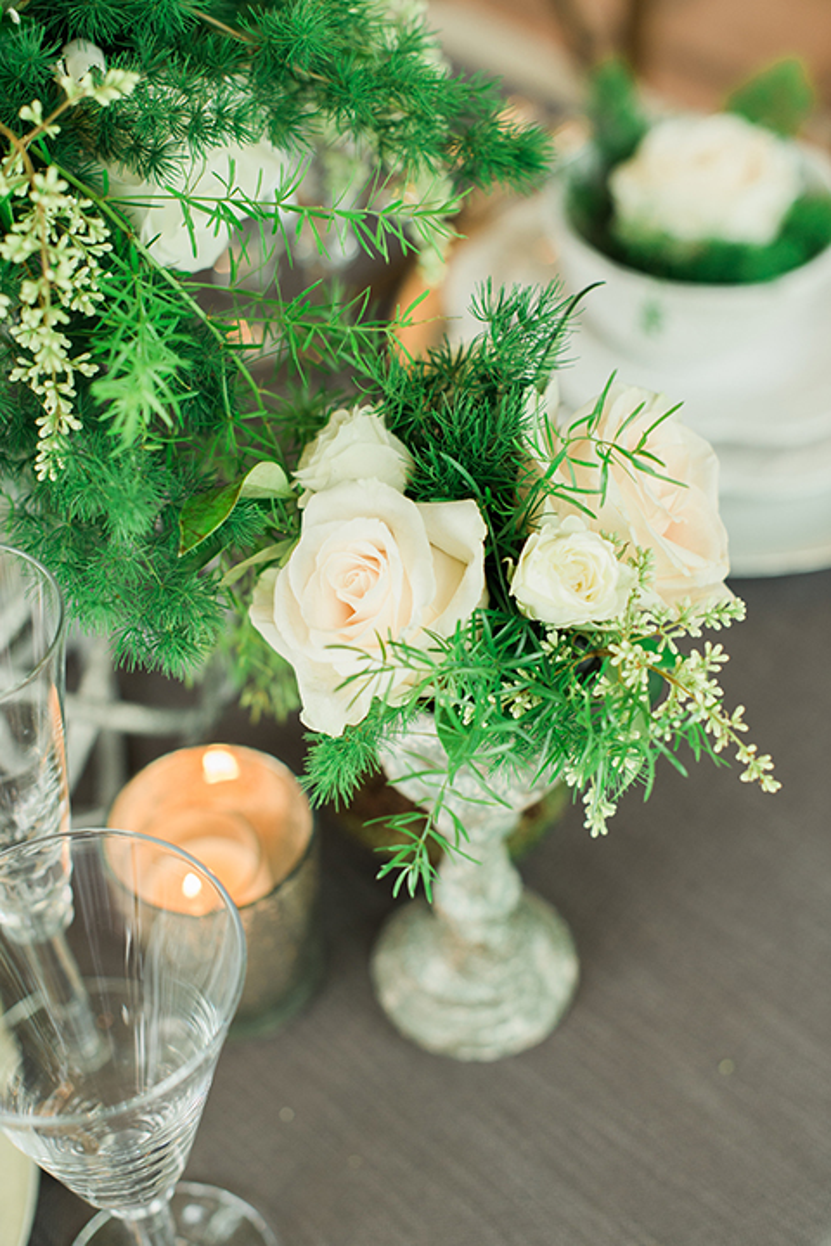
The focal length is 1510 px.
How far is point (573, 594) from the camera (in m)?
0.391
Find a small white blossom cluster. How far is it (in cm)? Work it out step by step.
Pixel: (676, 701)
Edges: (605, 833), (710, 603)
Span in pixels = √((710 - 605)² + (833 - 603)²) = 253 px
Actual span ≈ 7.0 cm
Depth = focal length × actual span / span in pixels = 1510 × 7.0 / 253 = 41.8 cm
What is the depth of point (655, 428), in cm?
41.6
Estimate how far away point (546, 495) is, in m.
0.421
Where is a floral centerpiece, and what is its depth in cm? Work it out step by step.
Pixel: (506, 577)
Edges: (397, 353), (605, 826)
Span in pixels = √((605 - 397)² + (826 - 353)²) = 517 px
Actual span ≈ 14.3 cm
Depth = focal length × actual span / span in pixels = 1510 × 14.3 / 517 = 41.8 cm
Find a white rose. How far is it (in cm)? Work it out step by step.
Pixel: (367, 592)
Edges: (302, 717), (442, 502)
Span in pixels = √((442 - 302)² + (717 - 502)²) = 257 px
Actual span ≈ 6.9 cm
Depth = focal length × actual span / span in pixels = 1510 × 6.9 / 257 = 40.5 cm
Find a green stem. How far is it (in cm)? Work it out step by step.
Pixel: (170, 282)
Edges: (59, 165), (267, 414)
Span in pixels = √((267 - 59)² + (414 - 165)²) = 324 px
Actual span ≈ 8.5 cm
Depth = focal length × actual span / span in pixels = 1510 × 8.5 / 324 = 39.6 cm
